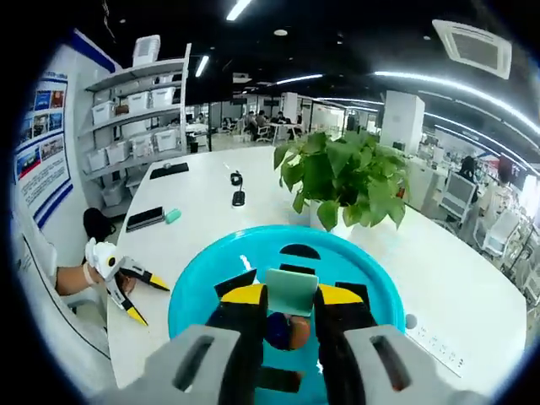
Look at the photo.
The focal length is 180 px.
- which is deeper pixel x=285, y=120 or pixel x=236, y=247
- Between pixel x=285, y=120 and pixel x=236, y=247, the greater distance from the camera belongs to pixel x=285, y=120.
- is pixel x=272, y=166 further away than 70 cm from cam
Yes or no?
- Yes.
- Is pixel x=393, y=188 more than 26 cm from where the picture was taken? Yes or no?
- Yes.
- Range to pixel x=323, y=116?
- By my estimate, pixel x=323, y=116 is 559.2 cm from the camera.
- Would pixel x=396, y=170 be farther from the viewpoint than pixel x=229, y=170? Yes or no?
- No.
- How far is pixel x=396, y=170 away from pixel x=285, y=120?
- A string stretched from pixel x=396, y=170 to pixel x=285, y=120 would measure 623.0 cm.
